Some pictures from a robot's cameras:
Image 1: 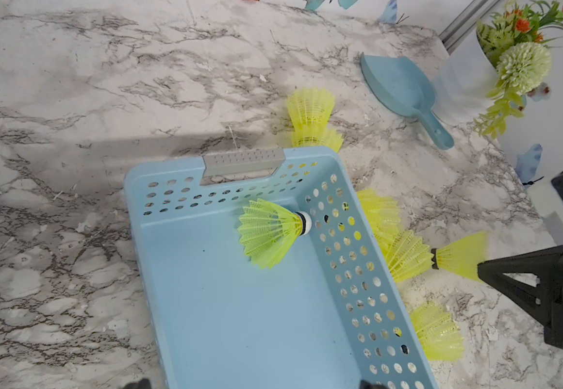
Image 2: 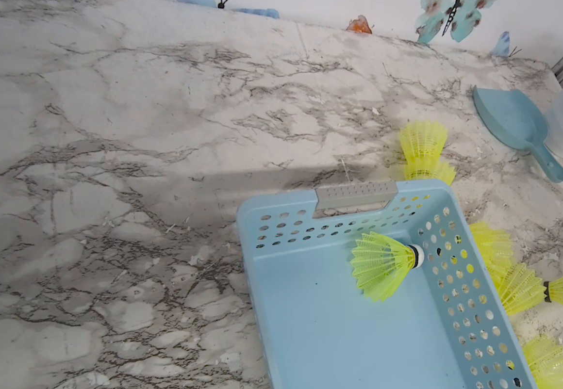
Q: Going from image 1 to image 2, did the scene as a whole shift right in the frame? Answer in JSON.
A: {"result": "yes"}
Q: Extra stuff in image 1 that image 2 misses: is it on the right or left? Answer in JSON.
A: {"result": "right"}
